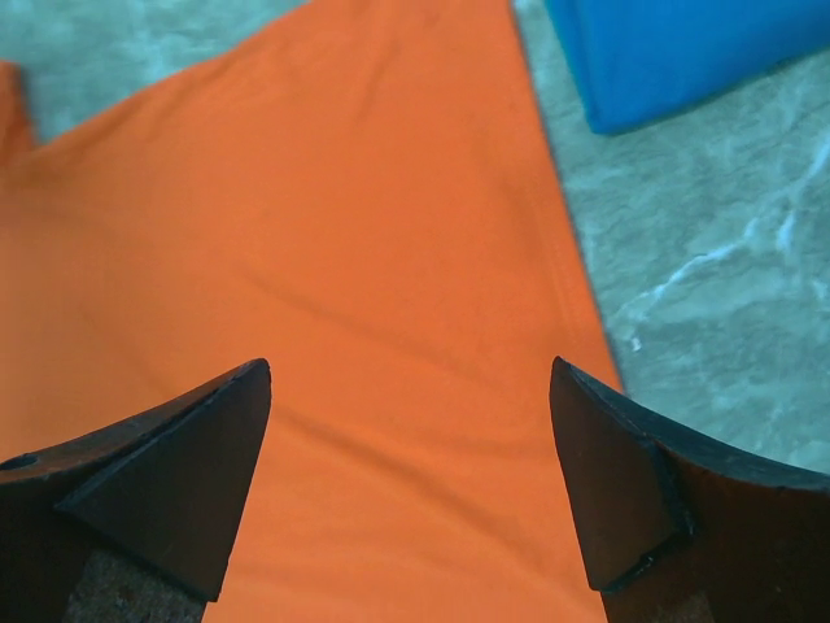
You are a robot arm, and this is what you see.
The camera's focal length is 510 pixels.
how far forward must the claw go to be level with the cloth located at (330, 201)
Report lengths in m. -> 0.184 m.
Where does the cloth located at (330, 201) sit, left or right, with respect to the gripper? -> Left.
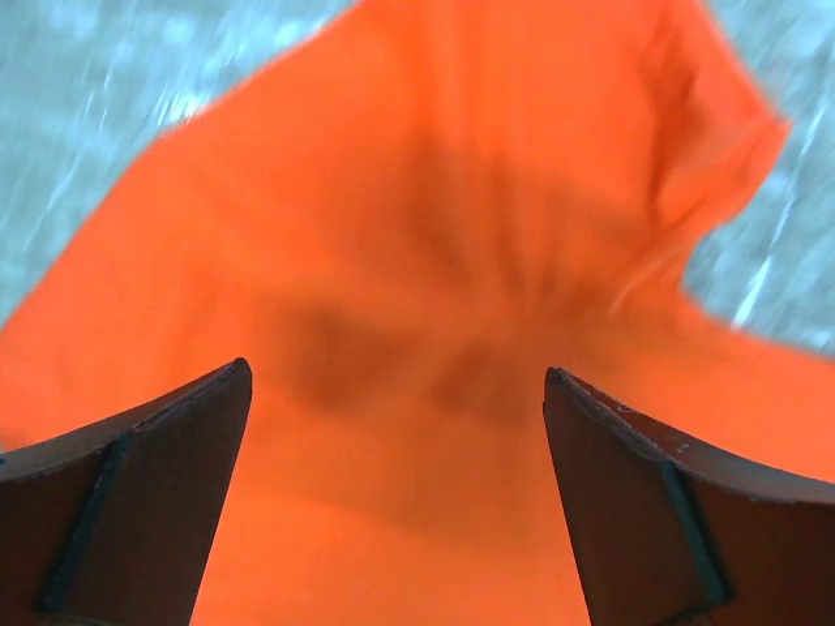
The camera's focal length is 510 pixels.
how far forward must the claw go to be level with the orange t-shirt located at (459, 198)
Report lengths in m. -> 0.071 m.
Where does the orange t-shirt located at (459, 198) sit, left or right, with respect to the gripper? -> Right.
